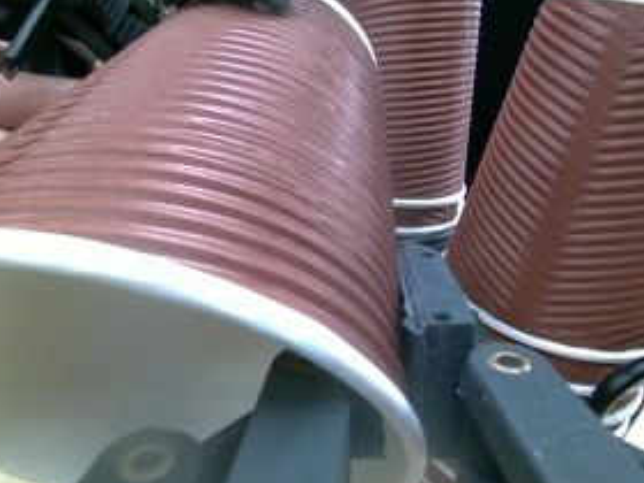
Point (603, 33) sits fourteen centimetres from the camera.
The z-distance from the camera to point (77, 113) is eight centimetres.
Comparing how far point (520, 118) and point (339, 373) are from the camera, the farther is point (520, 118).
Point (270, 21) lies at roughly thirteen centimetres from the camera.
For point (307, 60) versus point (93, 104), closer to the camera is point (93, 104).
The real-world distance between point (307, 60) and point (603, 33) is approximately nine centimetres.
